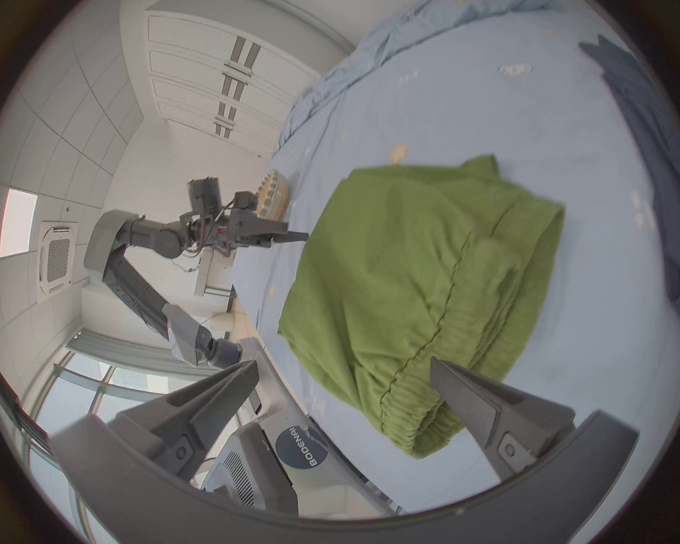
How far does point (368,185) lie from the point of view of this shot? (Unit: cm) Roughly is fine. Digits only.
20

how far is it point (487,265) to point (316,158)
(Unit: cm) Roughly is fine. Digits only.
52

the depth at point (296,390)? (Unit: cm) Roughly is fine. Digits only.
29

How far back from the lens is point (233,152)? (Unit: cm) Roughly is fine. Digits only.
199

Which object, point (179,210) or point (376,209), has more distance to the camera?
point (179,210)

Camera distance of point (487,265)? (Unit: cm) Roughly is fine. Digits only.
9

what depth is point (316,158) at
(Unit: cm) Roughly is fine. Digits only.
47

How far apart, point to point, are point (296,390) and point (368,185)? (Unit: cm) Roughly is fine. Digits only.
34

